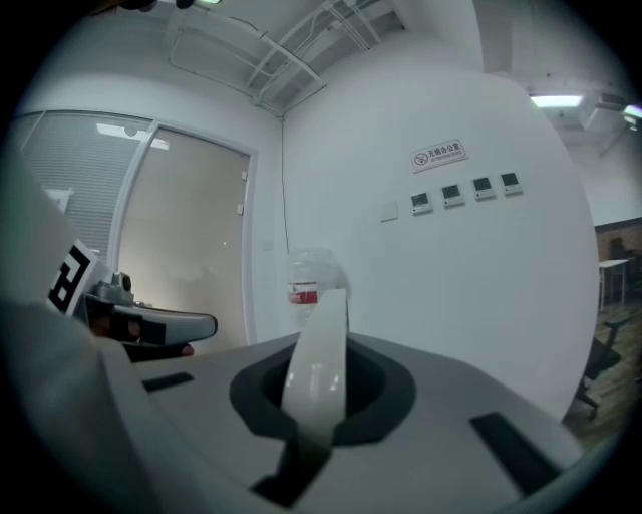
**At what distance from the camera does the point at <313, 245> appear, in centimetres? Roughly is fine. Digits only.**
101

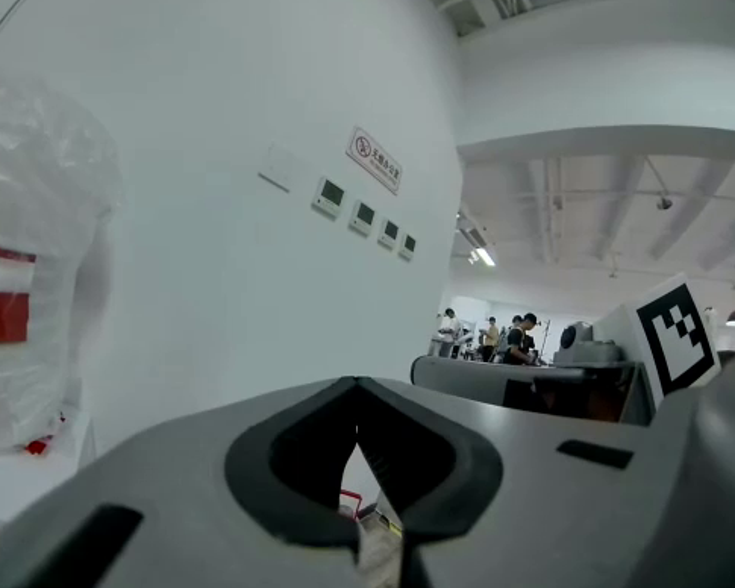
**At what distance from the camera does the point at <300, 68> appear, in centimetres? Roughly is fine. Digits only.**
42

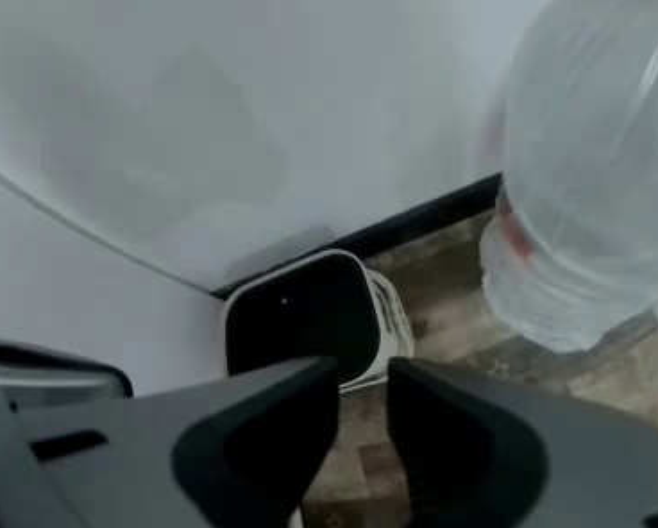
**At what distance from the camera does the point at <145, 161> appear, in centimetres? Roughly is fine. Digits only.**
29

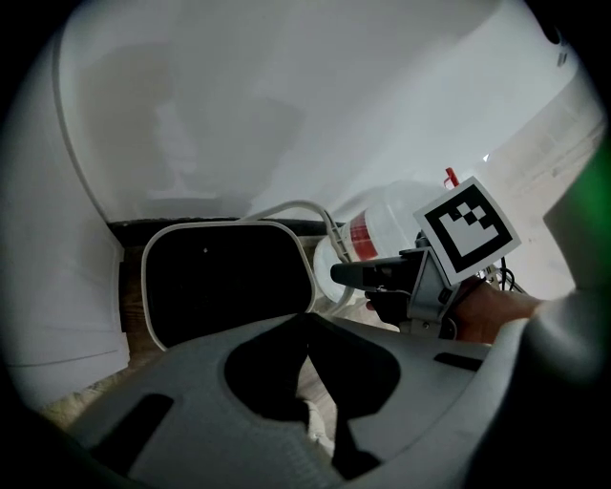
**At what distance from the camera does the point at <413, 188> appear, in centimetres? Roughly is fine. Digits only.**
30

